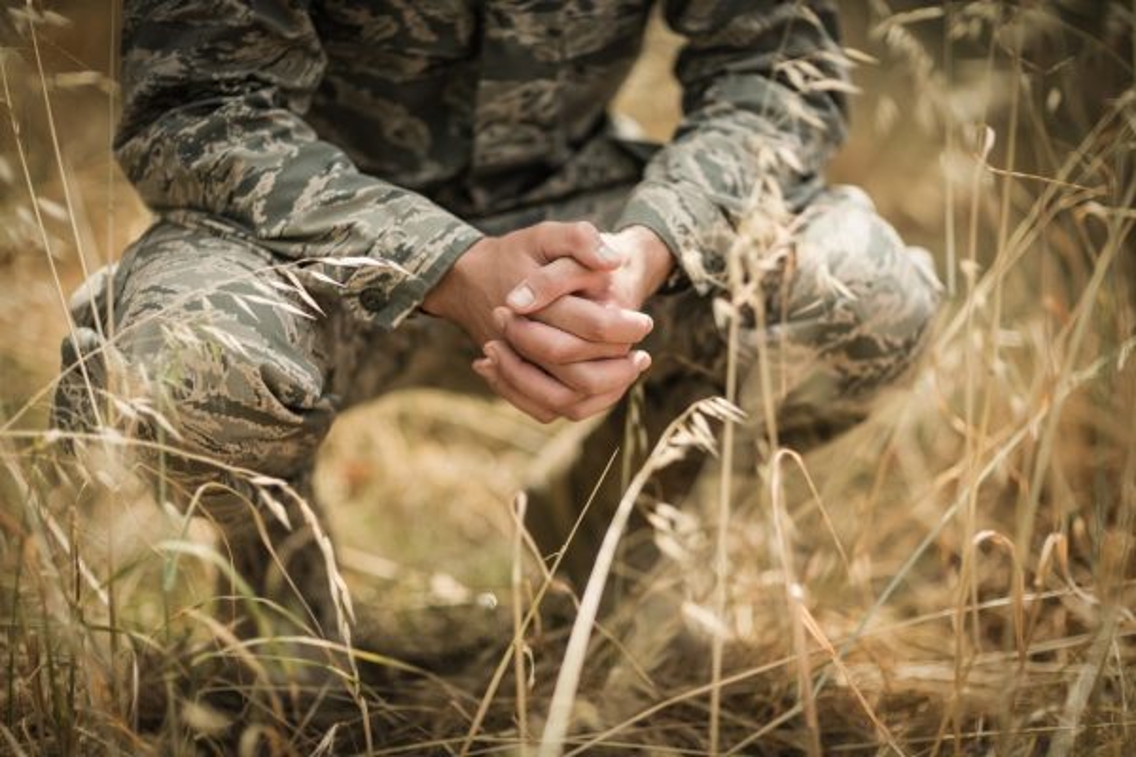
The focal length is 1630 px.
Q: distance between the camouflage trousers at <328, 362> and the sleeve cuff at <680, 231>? 0.30 m
